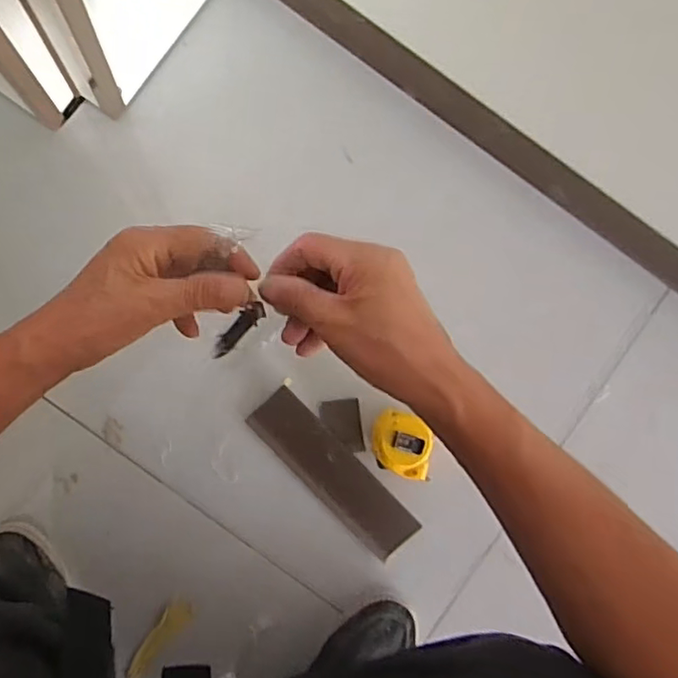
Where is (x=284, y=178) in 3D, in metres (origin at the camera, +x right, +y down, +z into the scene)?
(-0.066, -0.186, 0.677)

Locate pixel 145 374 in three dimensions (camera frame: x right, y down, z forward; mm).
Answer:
(-212, 40, 614)

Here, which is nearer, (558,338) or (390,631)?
(390,631)

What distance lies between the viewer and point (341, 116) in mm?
666

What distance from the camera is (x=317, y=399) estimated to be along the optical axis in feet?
2.147

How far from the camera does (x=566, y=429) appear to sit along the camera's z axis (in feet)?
2.385

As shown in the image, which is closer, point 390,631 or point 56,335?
point 56,335

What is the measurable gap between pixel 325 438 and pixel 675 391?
16.22 inches

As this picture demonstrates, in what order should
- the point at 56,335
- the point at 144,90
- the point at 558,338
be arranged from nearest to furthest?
the point at 56,335 → the point at 144,90 → the point at 558,338

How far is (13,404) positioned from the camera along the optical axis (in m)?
0.316

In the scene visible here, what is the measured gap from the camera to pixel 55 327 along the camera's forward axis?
318 mm

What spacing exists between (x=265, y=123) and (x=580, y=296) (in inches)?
15.87

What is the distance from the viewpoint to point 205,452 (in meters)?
0.630

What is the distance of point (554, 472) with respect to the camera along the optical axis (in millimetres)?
326

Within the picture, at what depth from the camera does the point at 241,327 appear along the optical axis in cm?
40.3

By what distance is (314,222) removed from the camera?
2.279ft

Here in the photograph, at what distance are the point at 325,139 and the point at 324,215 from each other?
86 millimetres

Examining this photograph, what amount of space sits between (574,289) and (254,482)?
41.5cm

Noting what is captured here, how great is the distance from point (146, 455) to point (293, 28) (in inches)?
19.52

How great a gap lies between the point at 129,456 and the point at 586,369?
52.5 centimetres

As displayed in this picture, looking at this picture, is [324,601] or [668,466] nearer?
[324,601]

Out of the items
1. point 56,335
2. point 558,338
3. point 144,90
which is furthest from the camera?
point 558,338

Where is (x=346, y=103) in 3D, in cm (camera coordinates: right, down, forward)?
(0.5, -26.4, 66.2)
